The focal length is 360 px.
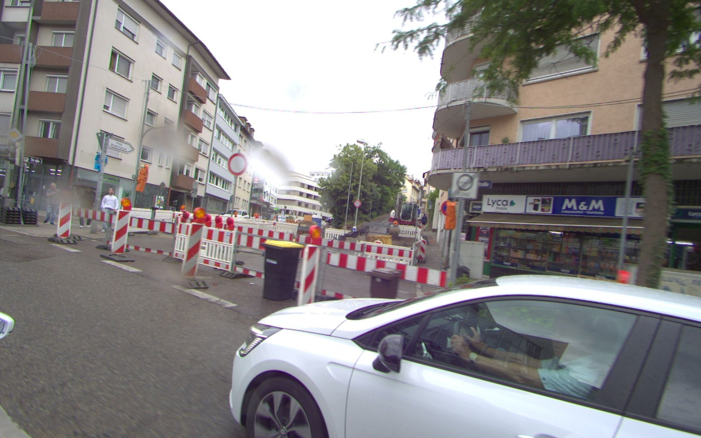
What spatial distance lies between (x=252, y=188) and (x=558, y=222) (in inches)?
2295

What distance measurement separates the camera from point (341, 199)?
39514mm

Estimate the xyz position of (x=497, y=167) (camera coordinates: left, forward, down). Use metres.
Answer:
(-5.92, 14.67, -2.39)

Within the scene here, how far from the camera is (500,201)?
14.7 meters

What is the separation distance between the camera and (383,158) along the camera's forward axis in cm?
5467

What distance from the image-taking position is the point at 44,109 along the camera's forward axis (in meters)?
23.4

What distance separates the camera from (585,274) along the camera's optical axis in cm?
1243

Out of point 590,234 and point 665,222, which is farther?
point 590,234

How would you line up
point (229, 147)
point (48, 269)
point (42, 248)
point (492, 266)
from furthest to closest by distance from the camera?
1. point (229, 147)
2. point (492, 266)
3. point (42, 248)
4. point (48, 269)

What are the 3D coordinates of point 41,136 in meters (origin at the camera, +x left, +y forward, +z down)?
(21.07, 24.40, -6.00)

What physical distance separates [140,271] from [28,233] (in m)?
7.33

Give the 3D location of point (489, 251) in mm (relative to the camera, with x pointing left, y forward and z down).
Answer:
(-5961, 15622, 945)

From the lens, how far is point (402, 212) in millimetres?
32953

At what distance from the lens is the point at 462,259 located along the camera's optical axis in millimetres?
12663

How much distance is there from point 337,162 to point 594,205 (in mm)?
30801

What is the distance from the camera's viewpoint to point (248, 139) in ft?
190

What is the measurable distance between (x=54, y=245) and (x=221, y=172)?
120 feet

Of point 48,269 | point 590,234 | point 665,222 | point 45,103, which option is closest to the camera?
point 665,222

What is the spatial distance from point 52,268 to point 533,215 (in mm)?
14505

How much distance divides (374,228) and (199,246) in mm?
32003

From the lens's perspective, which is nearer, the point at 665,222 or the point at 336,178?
the point at 665,222

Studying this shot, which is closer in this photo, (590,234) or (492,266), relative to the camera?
(590,234)

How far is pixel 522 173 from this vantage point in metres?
13.0
